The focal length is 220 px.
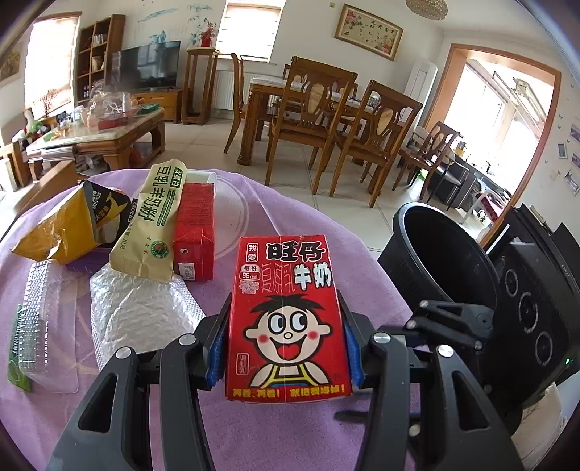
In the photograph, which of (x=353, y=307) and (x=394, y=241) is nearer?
(x=353, y=307)

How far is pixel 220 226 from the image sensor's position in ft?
0.80

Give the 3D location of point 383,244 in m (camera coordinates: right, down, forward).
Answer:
(0.739, 0.011, 1.564)

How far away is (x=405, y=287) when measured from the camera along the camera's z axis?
0.29 meters

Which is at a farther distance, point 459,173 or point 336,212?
point 459,173

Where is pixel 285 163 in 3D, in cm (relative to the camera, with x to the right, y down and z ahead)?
(1.0, -77.9, 210.8)

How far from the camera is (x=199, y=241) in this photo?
162 millimetres

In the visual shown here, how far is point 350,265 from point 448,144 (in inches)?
108.80

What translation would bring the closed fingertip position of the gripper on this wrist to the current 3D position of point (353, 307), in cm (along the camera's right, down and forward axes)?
(6.7, 2.7, 7.3)

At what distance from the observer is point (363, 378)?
0.06m

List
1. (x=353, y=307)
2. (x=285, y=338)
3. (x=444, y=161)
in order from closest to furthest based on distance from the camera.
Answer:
(x=285, y=338)
(x=353, y=307)
(x=444, y=161)

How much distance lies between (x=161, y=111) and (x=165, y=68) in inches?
58.63

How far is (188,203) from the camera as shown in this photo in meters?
0.19

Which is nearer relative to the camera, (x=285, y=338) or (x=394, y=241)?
(x=285, y=338)

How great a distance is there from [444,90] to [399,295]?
12.982ft

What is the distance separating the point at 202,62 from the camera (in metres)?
2.18

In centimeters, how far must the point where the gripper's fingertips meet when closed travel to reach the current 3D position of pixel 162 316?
9.3

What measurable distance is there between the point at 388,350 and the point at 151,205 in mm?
198

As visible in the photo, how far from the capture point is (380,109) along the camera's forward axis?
1295mm

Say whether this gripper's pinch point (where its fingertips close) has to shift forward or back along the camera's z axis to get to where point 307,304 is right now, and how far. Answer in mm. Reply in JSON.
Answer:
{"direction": "back", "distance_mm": 35}

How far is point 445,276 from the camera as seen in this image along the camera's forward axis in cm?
43.2

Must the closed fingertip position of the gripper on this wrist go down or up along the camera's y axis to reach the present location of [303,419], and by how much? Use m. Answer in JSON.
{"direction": "down", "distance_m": 0.093}

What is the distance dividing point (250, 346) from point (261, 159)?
2163 millimetres

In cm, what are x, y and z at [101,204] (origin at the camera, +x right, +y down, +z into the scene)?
(-17.8, -3.7, 16.1)

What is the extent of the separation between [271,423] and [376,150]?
1.88 meters

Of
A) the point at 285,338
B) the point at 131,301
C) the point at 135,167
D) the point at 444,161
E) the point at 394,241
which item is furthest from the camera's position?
the point at 444,161

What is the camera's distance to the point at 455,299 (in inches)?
15.77
